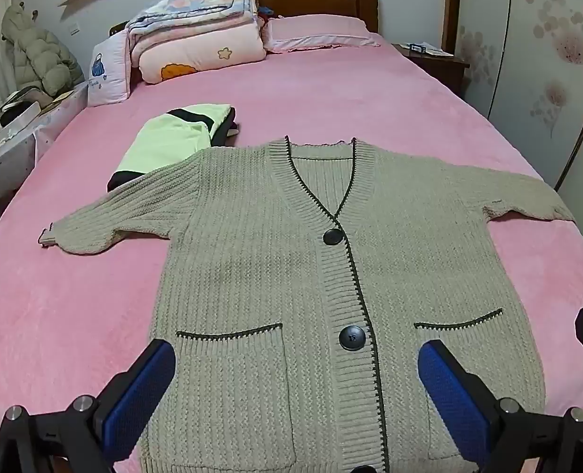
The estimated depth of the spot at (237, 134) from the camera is seventy-one centimetres.
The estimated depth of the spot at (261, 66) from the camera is one hundred seventeen centimetres.
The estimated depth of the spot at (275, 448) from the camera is twenty-four centimetres.
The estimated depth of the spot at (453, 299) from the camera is thirty-four centimetres.
